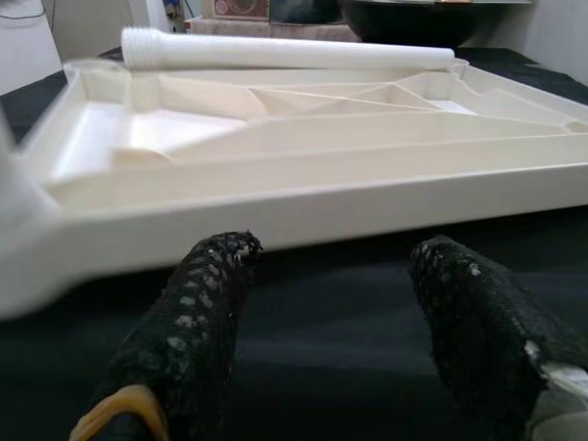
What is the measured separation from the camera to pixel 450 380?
77 mm

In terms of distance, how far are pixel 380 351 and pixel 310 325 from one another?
0.030 meters

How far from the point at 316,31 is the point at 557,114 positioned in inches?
32.61

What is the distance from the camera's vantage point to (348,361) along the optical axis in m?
0.158

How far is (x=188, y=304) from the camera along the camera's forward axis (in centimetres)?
6.7

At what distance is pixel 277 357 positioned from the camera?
0.158m

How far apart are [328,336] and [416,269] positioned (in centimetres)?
8.1

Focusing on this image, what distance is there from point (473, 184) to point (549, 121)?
194mm

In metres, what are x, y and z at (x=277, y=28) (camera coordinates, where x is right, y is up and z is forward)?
(-0.043, 0.500, 1.027)

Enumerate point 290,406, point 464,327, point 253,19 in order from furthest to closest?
point 253,19 > point 290,406 > point 464,327

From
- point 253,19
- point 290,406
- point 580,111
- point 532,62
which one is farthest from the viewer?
point 253,19

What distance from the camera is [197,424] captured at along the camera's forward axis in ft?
0.199

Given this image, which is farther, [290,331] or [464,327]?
[290,331]

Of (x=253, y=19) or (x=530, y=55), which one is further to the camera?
(x=253, y=19)

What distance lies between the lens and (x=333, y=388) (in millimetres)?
149

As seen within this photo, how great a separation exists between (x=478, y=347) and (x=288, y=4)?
43.03 inches

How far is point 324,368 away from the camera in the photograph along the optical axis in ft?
0.510

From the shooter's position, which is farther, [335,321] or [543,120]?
[543,120]

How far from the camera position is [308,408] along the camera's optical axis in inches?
5.69

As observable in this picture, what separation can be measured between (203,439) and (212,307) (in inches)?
0.81

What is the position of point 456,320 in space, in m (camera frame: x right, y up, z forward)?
(0.031, -0.019, 0.075)

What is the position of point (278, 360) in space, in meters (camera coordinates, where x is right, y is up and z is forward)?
(-0.006, -0.055, 0.157)

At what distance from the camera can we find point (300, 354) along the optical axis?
159mm
